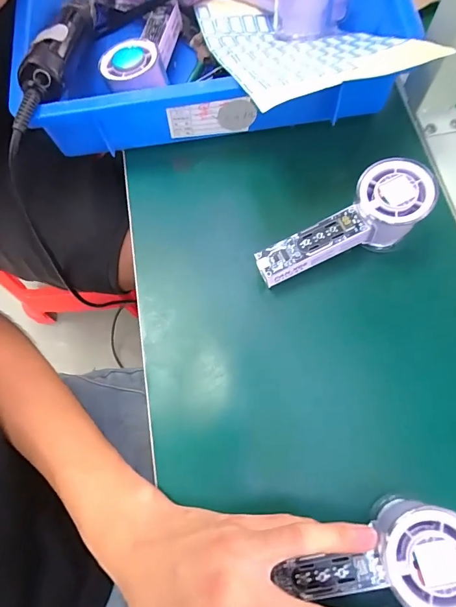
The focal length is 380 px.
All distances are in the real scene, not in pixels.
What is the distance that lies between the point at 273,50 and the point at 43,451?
413 mm

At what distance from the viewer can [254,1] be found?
1.377 ft

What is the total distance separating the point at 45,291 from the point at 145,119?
758 mm

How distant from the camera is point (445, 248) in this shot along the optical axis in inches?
13.75

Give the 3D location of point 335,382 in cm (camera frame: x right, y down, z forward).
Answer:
(11.0, 8.1, 38.3)

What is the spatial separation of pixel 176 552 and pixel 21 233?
42.6 centimetres

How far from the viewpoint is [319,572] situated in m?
0.233

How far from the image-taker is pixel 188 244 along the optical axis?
16.22 inches

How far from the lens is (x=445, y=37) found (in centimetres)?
31.9

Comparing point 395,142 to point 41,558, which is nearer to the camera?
point 41,558

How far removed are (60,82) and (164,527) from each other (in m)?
0.368

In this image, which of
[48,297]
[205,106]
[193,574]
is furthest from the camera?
[48,297]

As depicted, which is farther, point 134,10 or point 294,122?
point 134,10

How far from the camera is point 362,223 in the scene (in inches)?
11.92

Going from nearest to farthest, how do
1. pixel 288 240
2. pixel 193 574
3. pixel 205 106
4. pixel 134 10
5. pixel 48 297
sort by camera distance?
pixel 193 574
pixel 288 240
pixel 205 106
pixel 134 10
pixel 48 297

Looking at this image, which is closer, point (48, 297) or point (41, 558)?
point (41, 558)

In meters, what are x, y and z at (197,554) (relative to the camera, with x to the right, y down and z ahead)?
(-0.018, 0.150, 0.224)

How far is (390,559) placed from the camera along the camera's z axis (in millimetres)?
220

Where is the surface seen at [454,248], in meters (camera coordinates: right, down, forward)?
(0.212, -0.051, 0.352)

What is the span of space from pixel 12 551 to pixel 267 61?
1.562 feet

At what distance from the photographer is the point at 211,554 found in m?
0.223

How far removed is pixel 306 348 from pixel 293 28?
0.328 m

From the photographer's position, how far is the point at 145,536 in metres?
0.244
